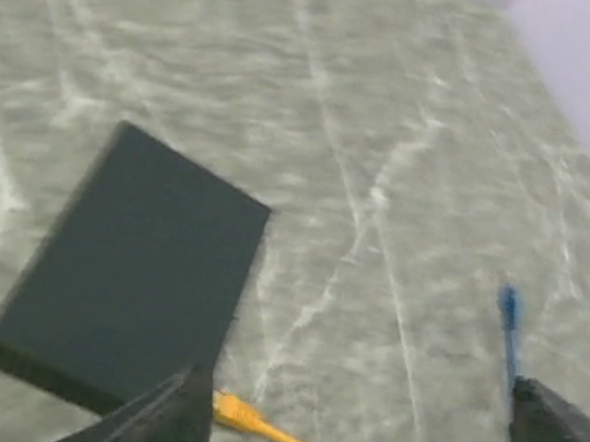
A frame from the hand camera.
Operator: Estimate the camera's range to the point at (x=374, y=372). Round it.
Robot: 0.45 meters.
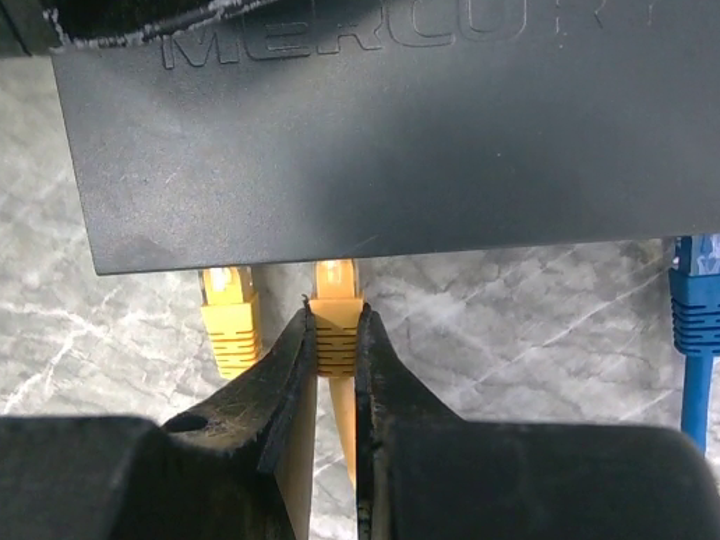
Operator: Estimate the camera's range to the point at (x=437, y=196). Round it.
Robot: 0.11 meters.
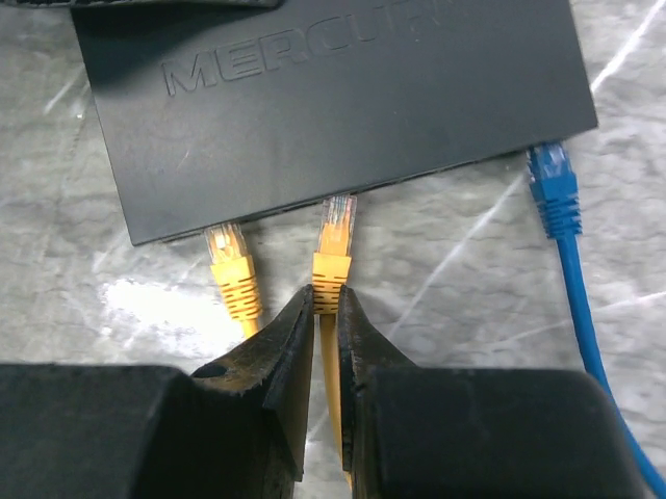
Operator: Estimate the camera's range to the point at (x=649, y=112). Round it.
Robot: 0.16 meters.
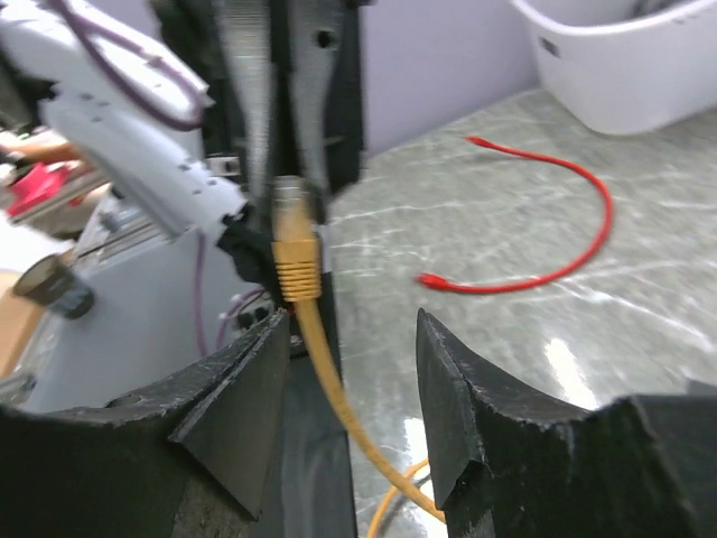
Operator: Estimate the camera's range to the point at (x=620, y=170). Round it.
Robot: 0.49 meters.
